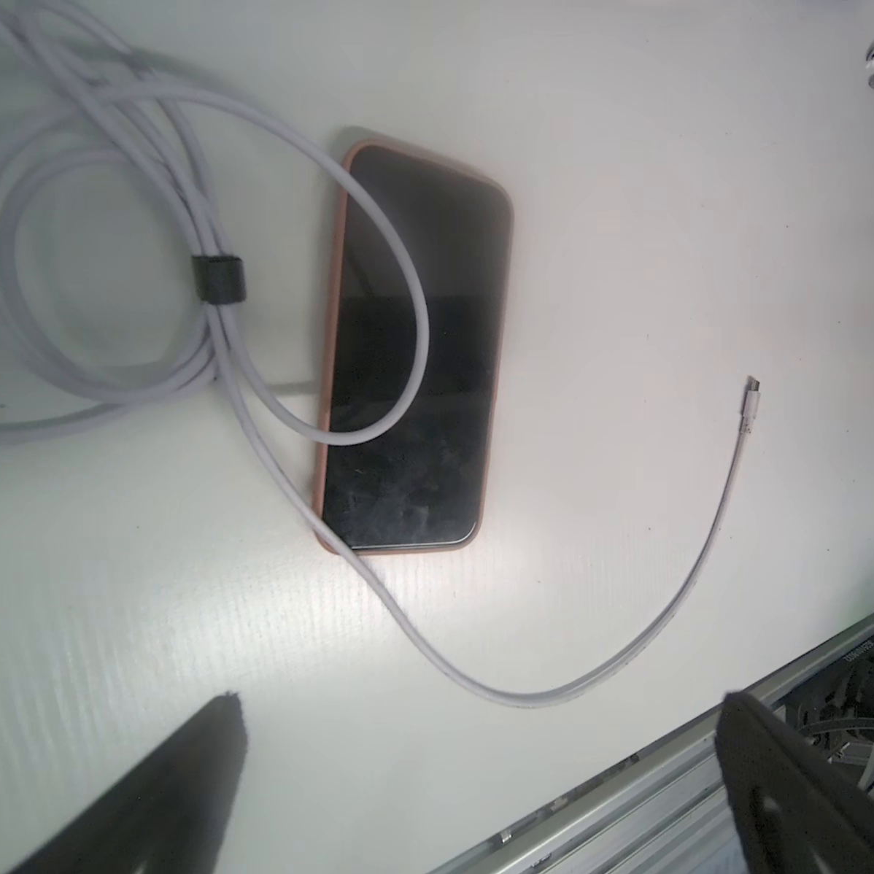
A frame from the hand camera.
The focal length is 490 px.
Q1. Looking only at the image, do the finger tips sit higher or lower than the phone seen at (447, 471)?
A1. Lower

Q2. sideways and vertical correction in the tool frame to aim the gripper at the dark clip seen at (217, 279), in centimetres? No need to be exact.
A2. 8 left; 6 up

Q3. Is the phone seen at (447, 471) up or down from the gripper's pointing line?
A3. down

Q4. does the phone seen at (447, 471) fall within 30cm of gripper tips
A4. Yes

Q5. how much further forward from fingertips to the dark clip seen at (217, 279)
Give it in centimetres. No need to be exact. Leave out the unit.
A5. 10

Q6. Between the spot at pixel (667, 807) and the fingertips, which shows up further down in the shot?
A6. The spot at pixel (667, 807)

